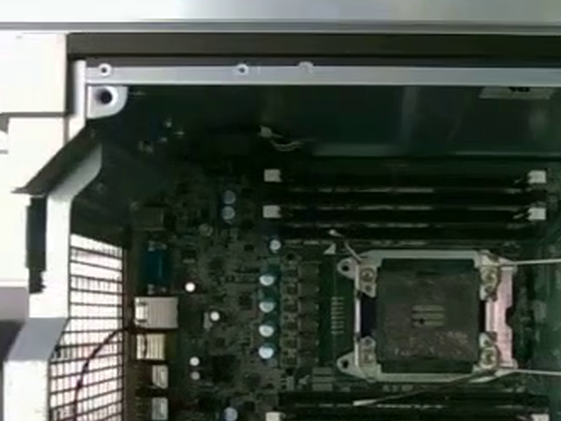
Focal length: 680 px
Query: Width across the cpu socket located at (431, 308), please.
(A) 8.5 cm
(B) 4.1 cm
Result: (A)
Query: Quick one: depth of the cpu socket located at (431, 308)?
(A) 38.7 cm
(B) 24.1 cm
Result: (A)
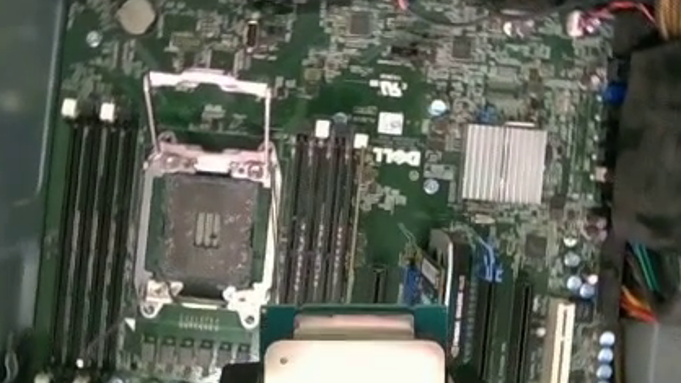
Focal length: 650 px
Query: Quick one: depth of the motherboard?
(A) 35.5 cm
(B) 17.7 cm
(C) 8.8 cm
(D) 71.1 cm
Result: (A)
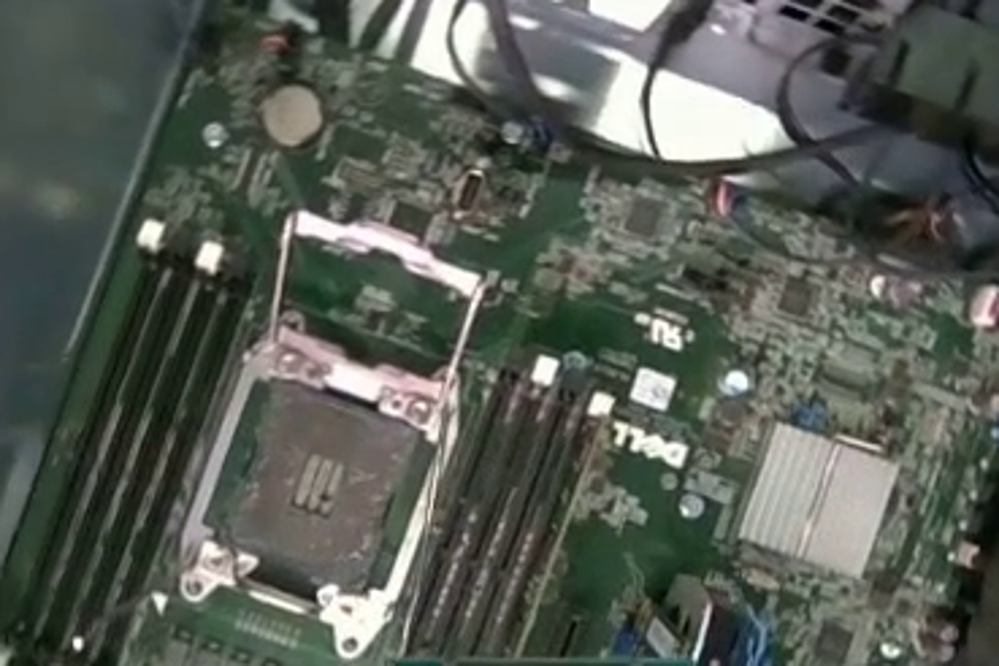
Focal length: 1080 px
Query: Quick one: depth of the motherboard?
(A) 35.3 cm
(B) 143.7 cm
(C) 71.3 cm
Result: (A)
